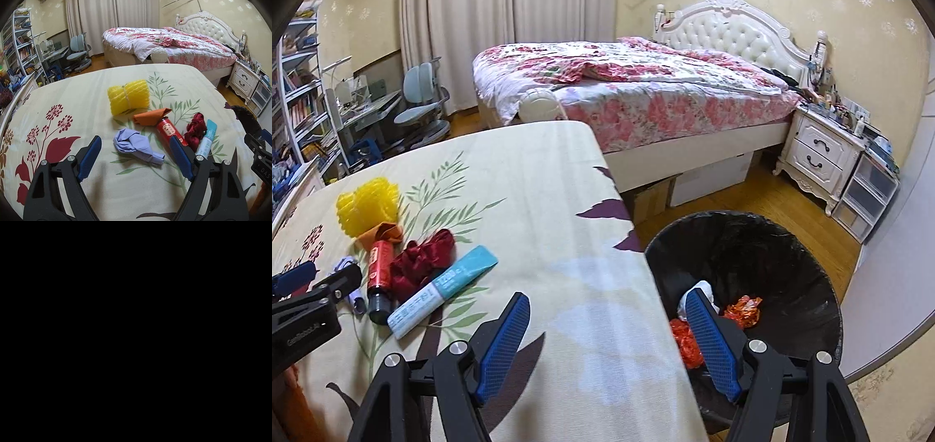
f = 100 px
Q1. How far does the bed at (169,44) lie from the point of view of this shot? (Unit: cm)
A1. 55 centimeters

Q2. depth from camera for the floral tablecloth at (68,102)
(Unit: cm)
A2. 22 centimeters

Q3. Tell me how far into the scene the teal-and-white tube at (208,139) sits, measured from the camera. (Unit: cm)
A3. 13 centimeters

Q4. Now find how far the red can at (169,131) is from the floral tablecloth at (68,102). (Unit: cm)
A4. 23 centimeters

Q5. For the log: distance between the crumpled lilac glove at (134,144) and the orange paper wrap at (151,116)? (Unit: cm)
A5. 5 centimeters

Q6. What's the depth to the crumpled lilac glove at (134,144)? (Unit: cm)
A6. 12 centimeters

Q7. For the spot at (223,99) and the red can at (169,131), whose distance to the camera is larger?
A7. the spot at (223,99)

